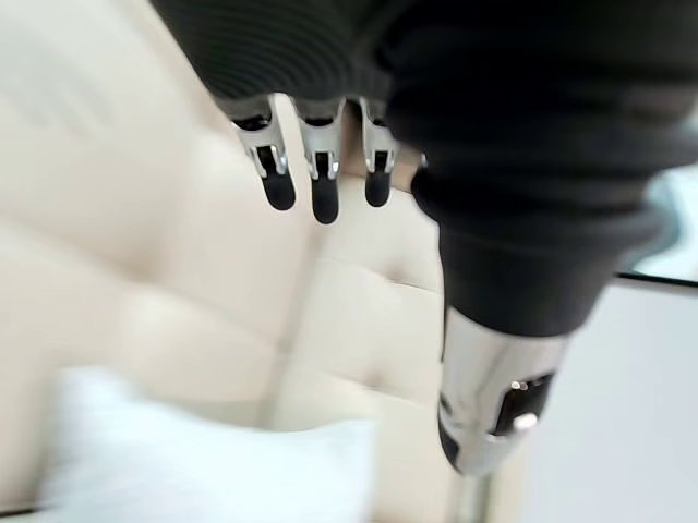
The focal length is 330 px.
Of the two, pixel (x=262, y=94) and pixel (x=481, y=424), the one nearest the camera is pixel (x=262, y=94).
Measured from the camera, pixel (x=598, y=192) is 56 mm away.
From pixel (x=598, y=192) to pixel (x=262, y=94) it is 76 mm.
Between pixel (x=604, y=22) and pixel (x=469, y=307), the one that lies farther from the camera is pixel (x=469, y=307).
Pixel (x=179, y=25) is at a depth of 62 mm.
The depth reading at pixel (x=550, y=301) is 72 mm.
